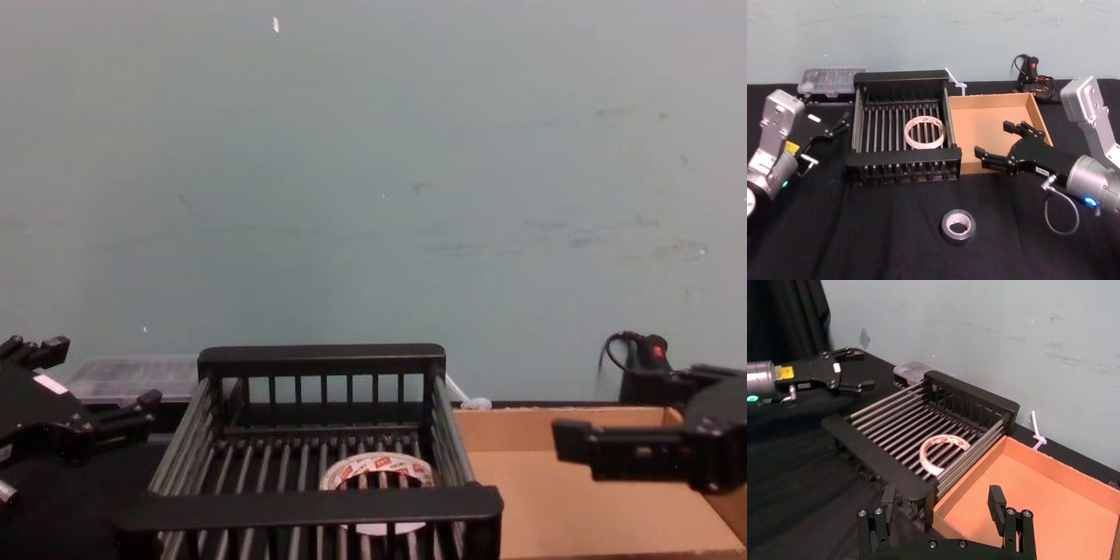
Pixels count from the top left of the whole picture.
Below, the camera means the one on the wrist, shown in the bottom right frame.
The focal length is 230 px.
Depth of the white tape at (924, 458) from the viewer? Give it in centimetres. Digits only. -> 38.0
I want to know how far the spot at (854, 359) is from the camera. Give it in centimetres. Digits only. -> 44.4
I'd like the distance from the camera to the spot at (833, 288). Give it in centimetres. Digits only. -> 83.4
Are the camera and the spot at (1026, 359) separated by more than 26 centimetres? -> Yep.
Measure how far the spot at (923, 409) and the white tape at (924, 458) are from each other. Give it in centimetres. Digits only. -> 17.1
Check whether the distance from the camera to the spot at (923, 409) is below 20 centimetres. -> Nope.
